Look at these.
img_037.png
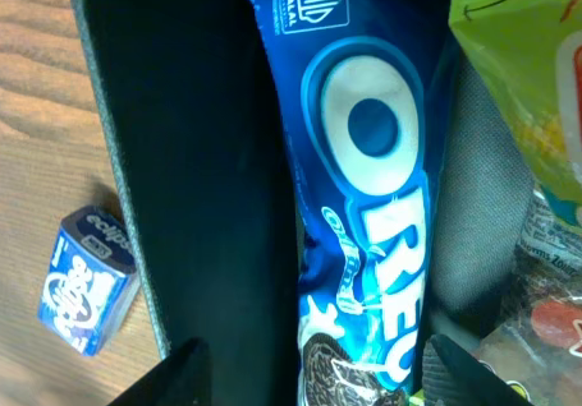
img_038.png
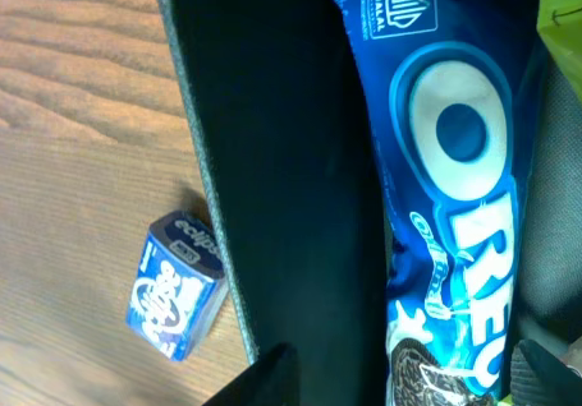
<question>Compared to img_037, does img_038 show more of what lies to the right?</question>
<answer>no</answer>
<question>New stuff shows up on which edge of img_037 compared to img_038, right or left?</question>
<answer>right</answer>
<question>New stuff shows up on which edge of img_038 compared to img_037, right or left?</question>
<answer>left</answer>
